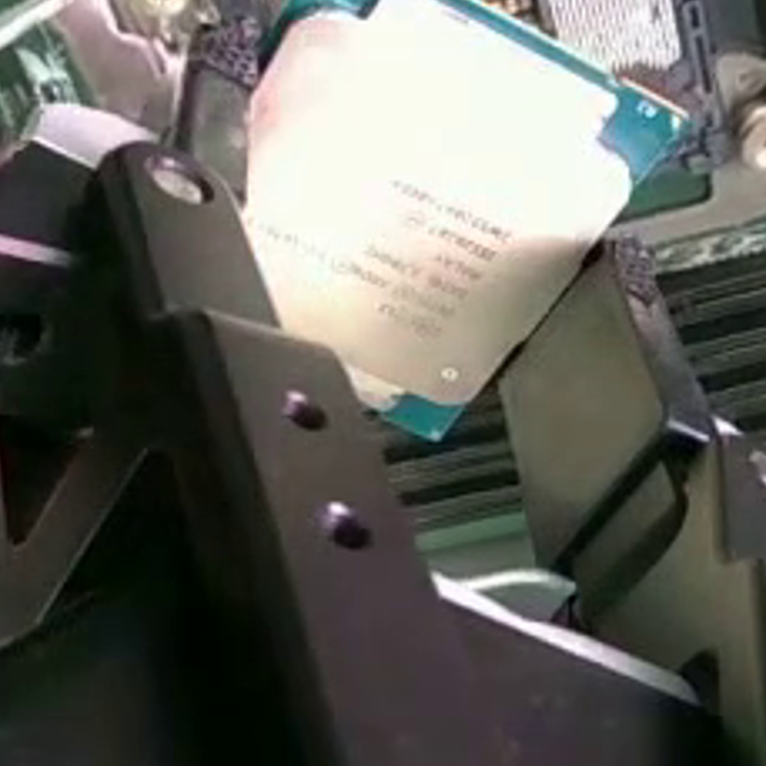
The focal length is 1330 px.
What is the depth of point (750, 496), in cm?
11.5
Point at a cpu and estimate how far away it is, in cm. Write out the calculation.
Pixel: (459, 172)
Endpoints: (248, 105), (566, 282)
Apparent span = √((566 - 248)² + (282 - 105)²) = 364 px
Real span ≈ 4.2 cm
Depth = focal length × real span / apparent span = 1330 × 4.2 / 364 = 15.3 cm
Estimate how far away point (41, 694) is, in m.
0.067
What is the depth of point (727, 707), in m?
0.091
